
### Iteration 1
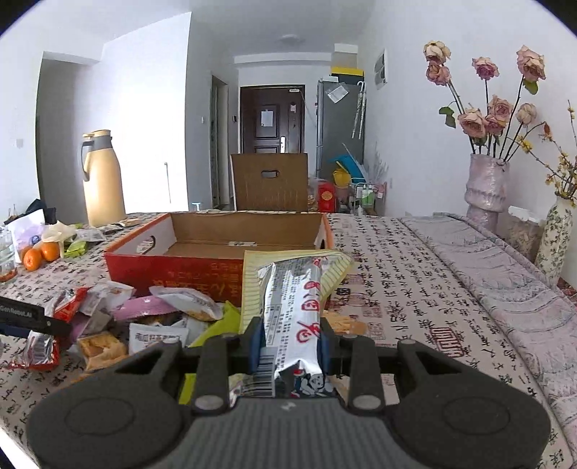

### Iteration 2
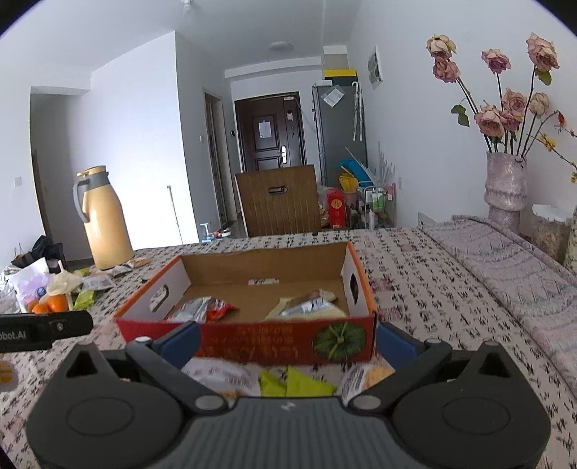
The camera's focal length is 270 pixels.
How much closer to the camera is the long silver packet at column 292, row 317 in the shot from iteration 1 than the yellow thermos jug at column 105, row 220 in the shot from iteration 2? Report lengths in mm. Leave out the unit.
514

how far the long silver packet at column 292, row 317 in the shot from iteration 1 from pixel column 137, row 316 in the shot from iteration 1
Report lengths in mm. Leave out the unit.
195

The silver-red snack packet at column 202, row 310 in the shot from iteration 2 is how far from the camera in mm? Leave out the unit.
363

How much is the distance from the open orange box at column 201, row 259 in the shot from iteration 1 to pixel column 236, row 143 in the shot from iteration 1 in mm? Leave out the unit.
4637

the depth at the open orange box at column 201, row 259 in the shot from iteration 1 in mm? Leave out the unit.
312

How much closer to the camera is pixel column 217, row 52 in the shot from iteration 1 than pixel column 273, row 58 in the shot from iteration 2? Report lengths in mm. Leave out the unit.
514

